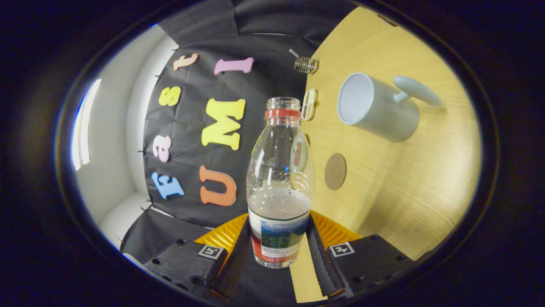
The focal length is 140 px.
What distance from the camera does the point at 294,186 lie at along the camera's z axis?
97mm

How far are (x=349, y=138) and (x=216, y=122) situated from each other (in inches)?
31.25

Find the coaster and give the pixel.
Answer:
[335,171]

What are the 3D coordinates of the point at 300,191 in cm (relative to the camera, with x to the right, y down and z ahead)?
(1.8, 3.0, 9.8)

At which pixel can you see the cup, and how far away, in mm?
[377,106], 116 mm

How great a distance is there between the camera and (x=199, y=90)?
76.9 cm

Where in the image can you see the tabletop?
[404, 178]

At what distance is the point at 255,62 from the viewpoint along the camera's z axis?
0.758m

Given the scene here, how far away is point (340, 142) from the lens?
1.170 feet

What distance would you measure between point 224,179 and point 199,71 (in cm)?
96.0

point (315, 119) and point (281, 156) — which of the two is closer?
point (281, 156)

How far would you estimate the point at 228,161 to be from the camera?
0.849 m

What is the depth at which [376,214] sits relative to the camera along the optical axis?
18.2 centimetres

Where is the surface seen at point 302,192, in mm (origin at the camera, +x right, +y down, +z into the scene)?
(20, 32, 99)

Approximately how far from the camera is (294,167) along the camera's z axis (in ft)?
0.318

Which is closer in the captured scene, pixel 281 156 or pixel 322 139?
pixel 281 156

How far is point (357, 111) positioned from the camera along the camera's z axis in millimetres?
140

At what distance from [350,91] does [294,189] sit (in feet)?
0.547

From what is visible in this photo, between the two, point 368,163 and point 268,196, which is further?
point 368,163

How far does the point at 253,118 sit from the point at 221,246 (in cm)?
83.8
